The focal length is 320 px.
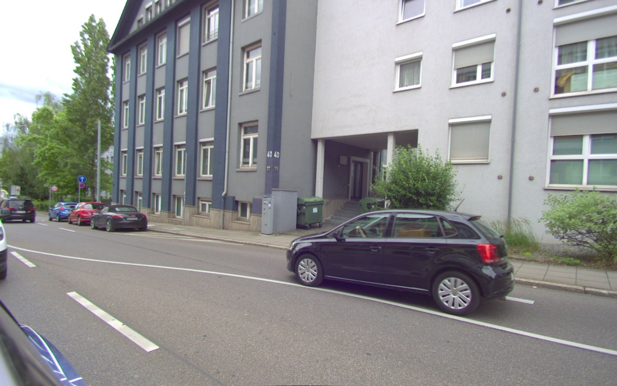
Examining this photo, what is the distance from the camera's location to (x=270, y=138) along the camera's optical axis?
14340 millimetres

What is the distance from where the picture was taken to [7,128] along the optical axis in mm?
47097

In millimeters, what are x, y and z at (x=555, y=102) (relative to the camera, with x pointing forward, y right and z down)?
(9822, 7725, -2673)

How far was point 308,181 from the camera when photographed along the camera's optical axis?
16.3 m

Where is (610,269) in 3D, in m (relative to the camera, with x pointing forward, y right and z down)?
(6.94, 6.65, 1.63)

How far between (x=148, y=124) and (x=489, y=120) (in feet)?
69.0

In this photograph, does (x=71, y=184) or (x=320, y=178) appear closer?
(x=320, y=178)

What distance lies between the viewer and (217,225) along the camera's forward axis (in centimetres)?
1673

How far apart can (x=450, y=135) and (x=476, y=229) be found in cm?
824

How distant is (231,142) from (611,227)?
14.5m

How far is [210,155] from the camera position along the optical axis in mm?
18157

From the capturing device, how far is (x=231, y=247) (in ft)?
37.0

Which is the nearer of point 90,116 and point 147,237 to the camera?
point 147,237

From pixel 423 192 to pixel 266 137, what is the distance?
7743 mm

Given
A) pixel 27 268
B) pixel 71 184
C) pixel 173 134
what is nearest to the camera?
pixel 27 268

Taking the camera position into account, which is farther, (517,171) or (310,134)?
(310,134)

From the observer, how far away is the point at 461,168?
11.5m

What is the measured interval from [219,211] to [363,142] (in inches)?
338

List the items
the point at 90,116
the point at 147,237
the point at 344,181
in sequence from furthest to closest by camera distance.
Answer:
the point at 90,116
the point at 344,181
the point at 147,237

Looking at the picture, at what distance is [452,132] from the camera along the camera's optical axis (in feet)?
39.1

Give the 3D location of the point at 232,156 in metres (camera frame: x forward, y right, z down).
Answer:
(16.35, -3.61, -1.77)

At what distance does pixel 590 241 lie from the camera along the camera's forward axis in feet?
25.1

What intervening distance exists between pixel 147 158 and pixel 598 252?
2379cm
